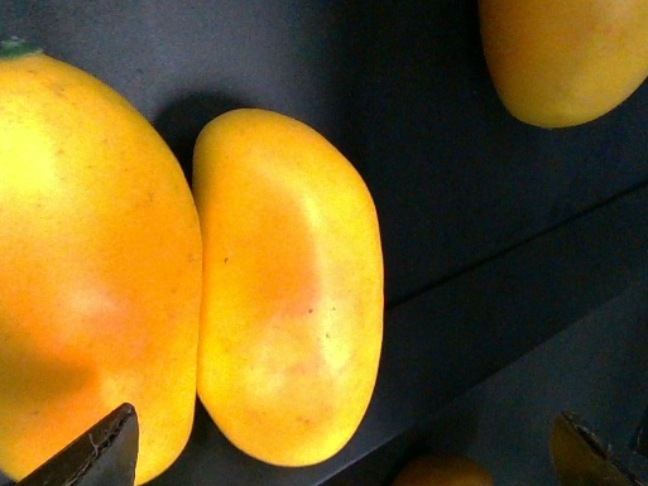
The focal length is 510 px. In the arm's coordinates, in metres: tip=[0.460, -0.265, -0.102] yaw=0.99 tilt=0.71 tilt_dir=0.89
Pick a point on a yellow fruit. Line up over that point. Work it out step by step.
Yellow fruit: at (46, 213)
Spot straight below the gripper: (209, 313)
Gap right in the picture ≈ -0.033 m
Gap up in the picture ≈ 0.037 m
Picture right, in the arm's axes = (cos(yaw), sin(yaw)) = (cos(0.99), sin(0.99)) = (0.549, 0.836)
Picture up, in the arm's axes = (-sin(yaw), cos(yaw)) = (-0.836, 0.549)
Move = gap right × picture right + gap up × picture up = -0.033 × (0.549, 0.836) + 0.037 × (-0.836, 0.549) = (-0.049, -0.007) m
New position = tip + move = (0.460, -0.265) + (-0.049, -0.007) = (0.411, -0.272) m
Length of the move = √((-0.049)² + (-0.007)²) = 0.049 m
Already lined up (within 0.02 m)? 0.049 ≥ 0.02, so no
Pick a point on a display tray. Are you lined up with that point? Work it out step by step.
Display tray: at (543, 249)
Spot straight below the gripper: (209, 313)
Gap right in the picture ≈ 0.205 m
Gap up in the picture ≈ -0.046 m (measured parallel to the ground, though from here the point appears above the landing spot)
Picture right, in the arm's axes = (cos(yaw), sin(yaw)) = (cos(0.99), sin(0.99)) = (0.549, 0.836)
Picture up, in the arm's axes = (-sin(yaw), cos(yaw)) = (-0.836, 0.549)
Move = gap right × picture right + gap up × picture up = 0.205 × (0.549, 0.836) + (-0.046) × (-0.836, 0.549) = (0.151, 0.146) m
New position = tip + move = (0.460, -0.265) + (0.151, 0.146) = (0.611, -0.119) m
Length of the move = √(0.151² + 0.146²) = 0.210 m
Lined up (within 0.02 m)? 0.210 ≥ 0.02, so no
